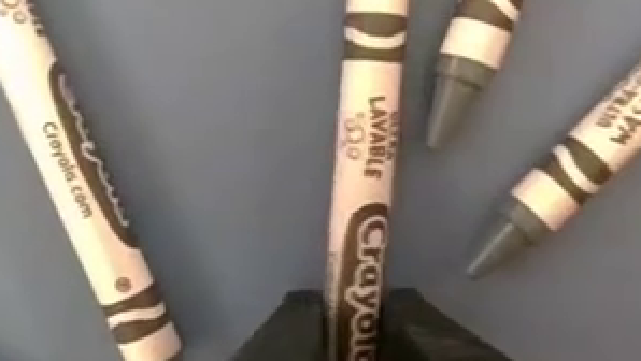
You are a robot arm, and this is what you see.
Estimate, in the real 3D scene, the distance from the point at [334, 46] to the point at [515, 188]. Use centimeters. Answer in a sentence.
The point at [334, 46] and the point at [515, 188] sit about 3.3cm from each other.
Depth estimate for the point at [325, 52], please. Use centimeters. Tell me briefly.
The depth of the point at [325, 52] is 10.1cm.
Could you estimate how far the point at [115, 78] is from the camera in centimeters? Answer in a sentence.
The z-distance from the camera to the point at [115, 78] is 10.0cm.
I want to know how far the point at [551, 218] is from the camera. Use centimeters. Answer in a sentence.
The distance from the camera to the point at [551, 218] comes out to 9.9cm.
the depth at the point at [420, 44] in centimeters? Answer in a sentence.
Seen from the camera, the point at [420, 44] lies at a depth of 10.1cm.
